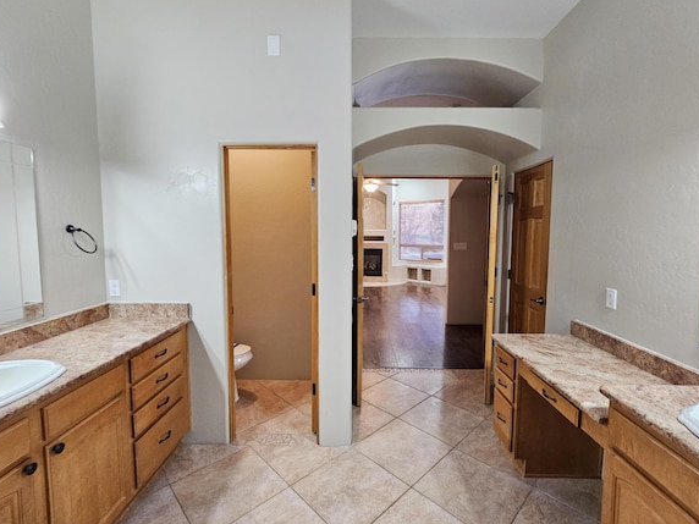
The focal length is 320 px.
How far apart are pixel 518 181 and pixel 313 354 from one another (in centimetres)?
242

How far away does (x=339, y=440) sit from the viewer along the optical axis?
2.26m

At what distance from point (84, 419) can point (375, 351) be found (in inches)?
120

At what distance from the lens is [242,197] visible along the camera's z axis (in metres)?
3.00

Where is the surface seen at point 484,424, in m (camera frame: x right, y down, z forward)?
(1.06, 1.27, 2.51)

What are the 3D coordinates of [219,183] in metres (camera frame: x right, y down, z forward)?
(-0.86, -0.52, 2.10)

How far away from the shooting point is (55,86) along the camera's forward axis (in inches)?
70.8

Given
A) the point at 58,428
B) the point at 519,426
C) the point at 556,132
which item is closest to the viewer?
the point at 58,428

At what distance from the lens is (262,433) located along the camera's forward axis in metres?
2.40

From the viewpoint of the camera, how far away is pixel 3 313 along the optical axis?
159cm

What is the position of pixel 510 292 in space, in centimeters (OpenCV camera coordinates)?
(161, 30, 316)

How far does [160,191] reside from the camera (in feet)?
6.96

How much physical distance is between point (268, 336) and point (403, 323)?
277cm

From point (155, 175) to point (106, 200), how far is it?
373mm

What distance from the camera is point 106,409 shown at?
1.54 meters

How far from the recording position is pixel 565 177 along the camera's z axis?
7.28 ft

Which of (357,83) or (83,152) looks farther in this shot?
(357,83)

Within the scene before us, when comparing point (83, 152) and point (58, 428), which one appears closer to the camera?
point (58, 428)

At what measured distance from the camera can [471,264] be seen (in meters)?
5.04

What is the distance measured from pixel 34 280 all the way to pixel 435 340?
412 centimetres

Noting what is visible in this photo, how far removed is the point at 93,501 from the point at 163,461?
0.50 m

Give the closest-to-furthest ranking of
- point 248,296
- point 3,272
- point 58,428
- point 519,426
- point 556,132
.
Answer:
1. point 58,428
2. point 3,272
3. point 519,426
4. point 556,132
5. point 248,296

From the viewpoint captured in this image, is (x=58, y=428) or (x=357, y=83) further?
(x=357, y=83)
